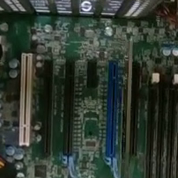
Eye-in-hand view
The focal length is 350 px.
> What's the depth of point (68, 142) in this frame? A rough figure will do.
about 33 cm
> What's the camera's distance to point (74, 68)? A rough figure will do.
about 33 cm
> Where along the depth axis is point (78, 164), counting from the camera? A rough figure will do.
about 34 cm
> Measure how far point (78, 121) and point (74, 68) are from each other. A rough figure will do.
about 5 cm
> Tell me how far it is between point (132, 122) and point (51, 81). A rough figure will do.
about 9 cm
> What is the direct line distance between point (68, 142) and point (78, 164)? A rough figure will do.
about 3 cm
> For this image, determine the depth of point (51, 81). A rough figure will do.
about 33 cm
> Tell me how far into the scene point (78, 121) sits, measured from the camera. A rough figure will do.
about 34 cm
